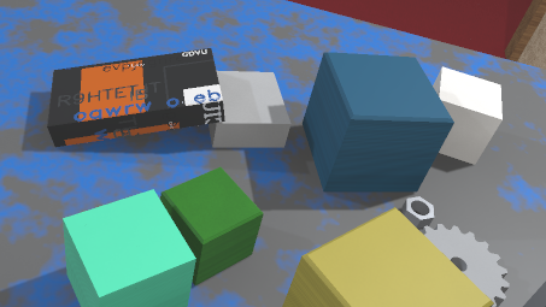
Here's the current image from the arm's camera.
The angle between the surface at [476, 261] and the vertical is 90°.
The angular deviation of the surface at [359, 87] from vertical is 90°.
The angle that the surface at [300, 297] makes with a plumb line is 0°.
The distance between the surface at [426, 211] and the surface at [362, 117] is 2.4 in.
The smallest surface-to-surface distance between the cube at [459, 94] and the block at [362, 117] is 0.5 in.
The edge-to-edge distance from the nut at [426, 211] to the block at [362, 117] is 0.3 in.
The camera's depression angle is 43°.
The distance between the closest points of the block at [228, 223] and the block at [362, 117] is 2.0 in.
